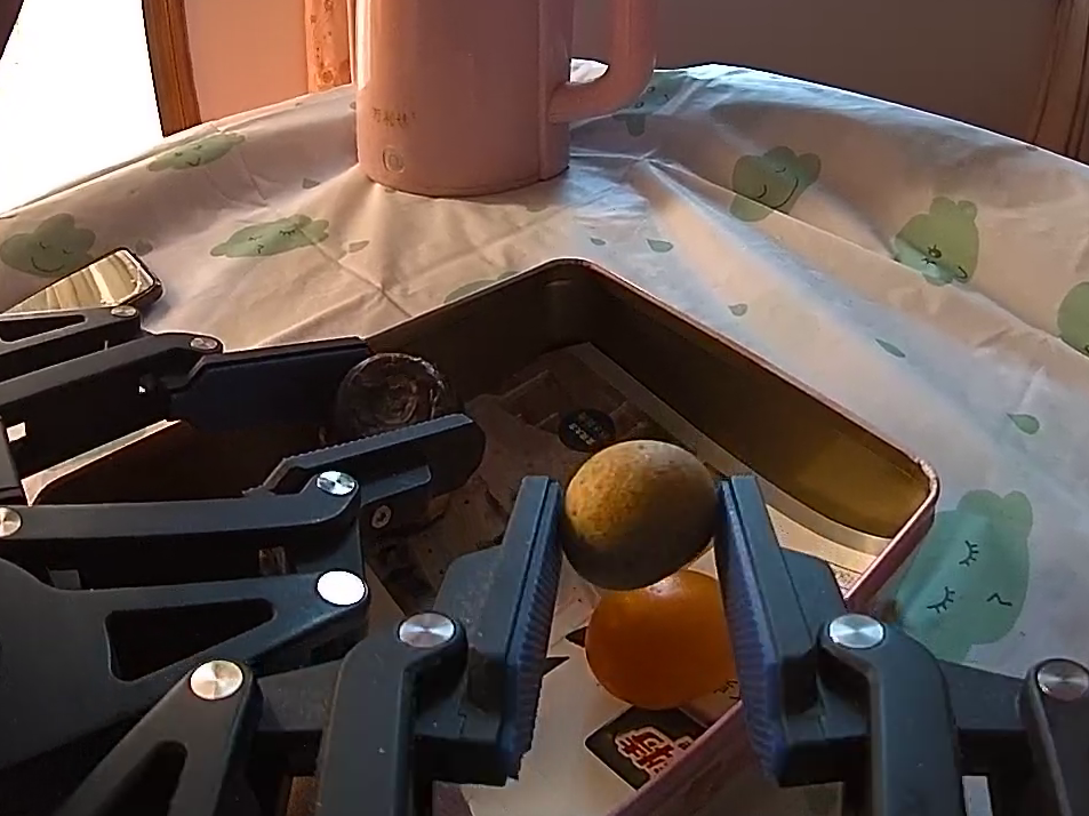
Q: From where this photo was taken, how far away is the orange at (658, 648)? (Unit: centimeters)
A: The orange at (658, 648) sits about 14.0 cm away.
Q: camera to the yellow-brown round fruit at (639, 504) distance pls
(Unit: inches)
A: Roughly 4.2 in.
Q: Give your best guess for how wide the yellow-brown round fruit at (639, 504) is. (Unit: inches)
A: I'd estimate 1.0 in.
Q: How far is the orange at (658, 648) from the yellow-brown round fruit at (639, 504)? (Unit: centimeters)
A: Straight line: 5.6 cm.
